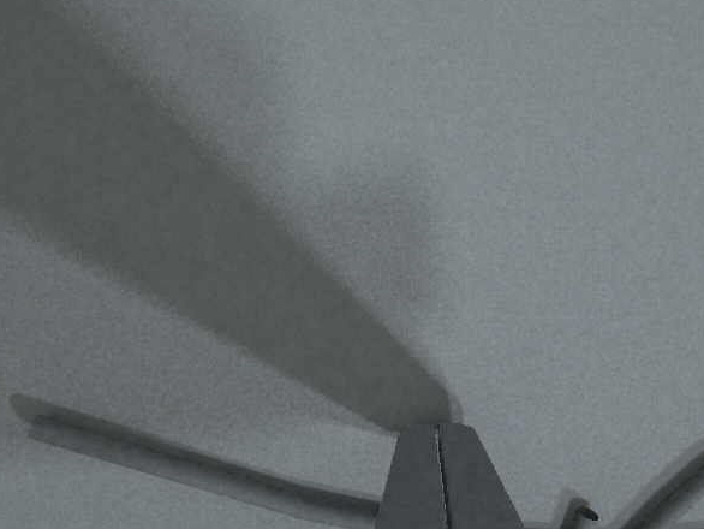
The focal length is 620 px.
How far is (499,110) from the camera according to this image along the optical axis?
0.343ft

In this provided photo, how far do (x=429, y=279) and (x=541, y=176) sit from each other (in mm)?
27

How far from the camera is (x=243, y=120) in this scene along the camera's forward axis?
10.3 centimetres

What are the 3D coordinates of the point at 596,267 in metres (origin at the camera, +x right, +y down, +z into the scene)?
(0.045, 0.001, 0.112)

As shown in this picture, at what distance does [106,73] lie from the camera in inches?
3.97

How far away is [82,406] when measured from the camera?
0.115m

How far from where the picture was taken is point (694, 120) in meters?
0.106

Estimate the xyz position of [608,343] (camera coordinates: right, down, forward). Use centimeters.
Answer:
(4.9, 1.5, 11.6)

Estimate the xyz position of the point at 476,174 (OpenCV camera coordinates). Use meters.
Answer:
(0.022, -0.016, 0.107)

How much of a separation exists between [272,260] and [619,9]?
0.073m

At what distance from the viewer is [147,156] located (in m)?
0.104

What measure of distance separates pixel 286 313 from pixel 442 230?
3.2 centimetres

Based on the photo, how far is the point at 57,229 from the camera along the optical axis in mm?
107

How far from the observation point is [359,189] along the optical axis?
10.7 centimetres

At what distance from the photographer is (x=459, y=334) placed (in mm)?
115
